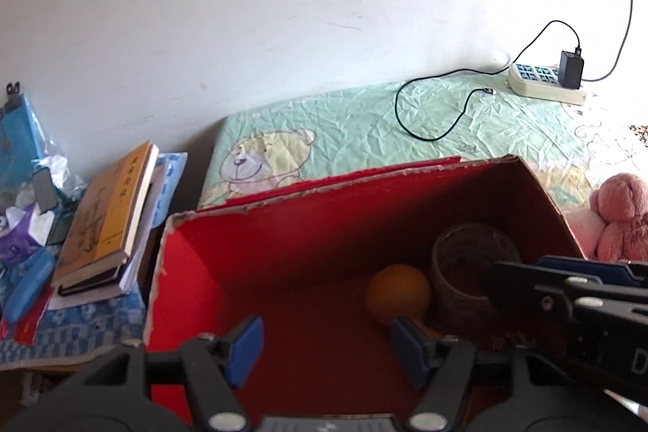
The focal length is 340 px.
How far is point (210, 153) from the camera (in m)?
0.680
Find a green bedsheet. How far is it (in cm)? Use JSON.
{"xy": [364, 117], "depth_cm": 53.3}
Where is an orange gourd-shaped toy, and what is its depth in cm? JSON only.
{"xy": [398, 292], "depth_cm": 26.8}
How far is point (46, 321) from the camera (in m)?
0.379
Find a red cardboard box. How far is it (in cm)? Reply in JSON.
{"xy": [208, 264], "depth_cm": 29.9}
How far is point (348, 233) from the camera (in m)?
0.287
